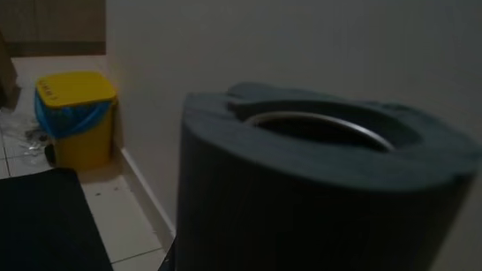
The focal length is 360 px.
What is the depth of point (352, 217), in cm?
7.4
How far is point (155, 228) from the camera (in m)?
0.99
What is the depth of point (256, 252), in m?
0.07
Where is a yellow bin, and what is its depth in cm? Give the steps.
Pixel: (77, 117)
Endpoints: (37, 120), (114, 120)
Span in pixels = 114 - 37 = 77 px
Real span ≈ 22.7 cm
Depth = focal length * real span / span in pixels = 360 * 22.7 / 77 = 106.1 cm
